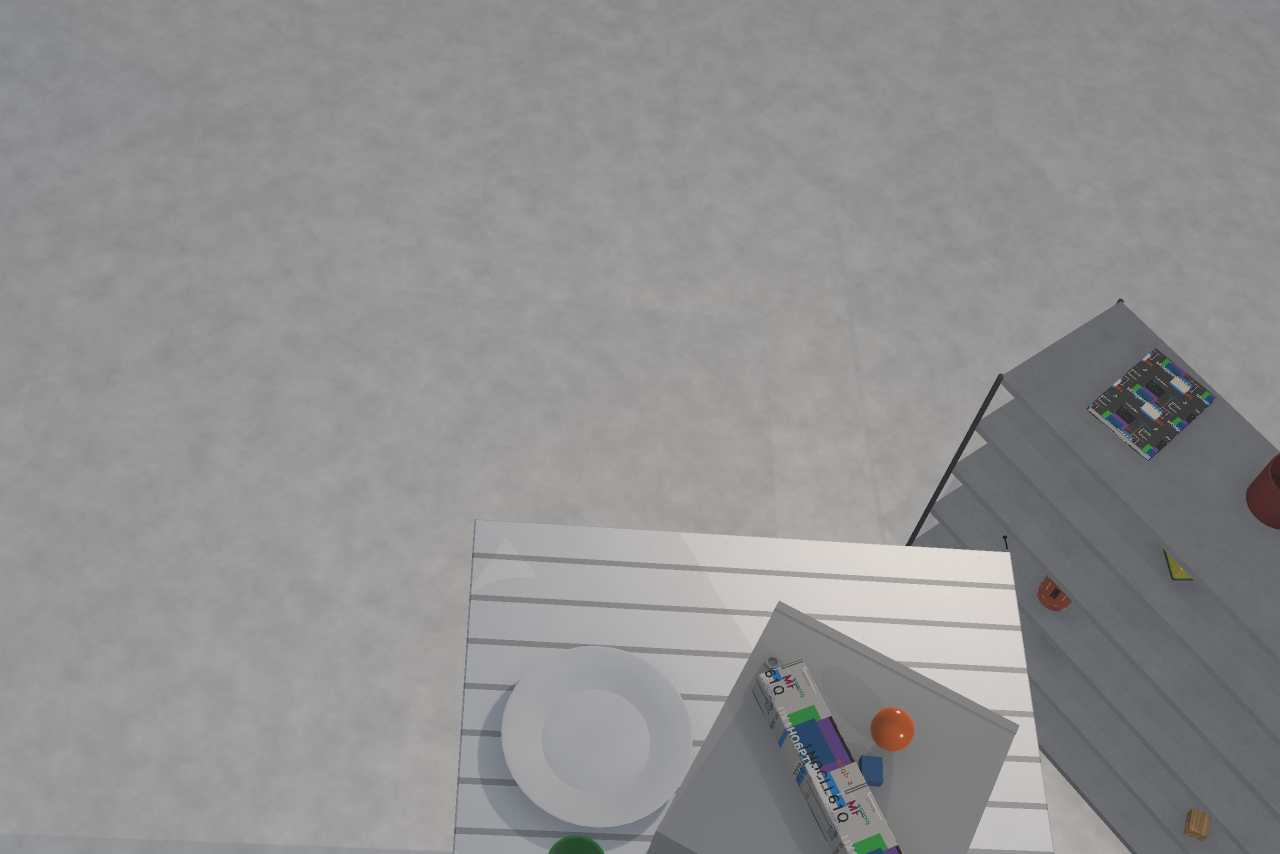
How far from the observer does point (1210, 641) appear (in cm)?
238.0

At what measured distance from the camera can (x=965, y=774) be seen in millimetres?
1439

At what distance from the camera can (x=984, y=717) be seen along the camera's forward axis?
4.831ft

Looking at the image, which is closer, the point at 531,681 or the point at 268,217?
the point at 531,681

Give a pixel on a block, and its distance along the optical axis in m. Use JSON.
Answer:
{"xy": [872, 770], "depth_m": 1.417}

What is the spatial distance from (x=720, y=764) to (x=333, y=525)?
5.352ft

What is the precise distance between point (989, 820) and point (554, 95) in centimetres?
216.9

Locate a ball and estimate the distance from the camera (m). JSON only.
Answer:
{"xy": [892, 729], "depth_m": 1.413}

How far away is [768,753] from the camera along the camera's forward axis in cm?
142.6

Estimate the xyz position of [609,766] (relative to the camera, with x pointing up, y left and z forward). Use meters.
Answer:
(-0.400, 0.036, 1.868)

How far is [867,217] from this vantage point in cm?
349.8

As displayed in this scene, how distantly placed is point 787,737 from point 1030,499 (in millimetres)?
1349

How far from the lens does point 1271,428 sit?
10.874 feet

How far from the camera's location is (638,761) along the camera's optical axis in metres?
1.88

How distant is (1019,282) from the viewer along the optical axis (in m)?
3.45

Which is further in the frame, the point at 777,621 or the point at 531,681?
the point at 531,681

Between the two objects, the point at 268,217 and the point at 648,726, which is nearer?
the point at 648,726

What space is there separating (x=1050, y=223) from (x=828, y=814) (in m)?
2.45

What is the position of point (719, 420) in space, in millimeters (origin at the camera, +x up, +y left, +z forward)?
(13, -158, 3149)
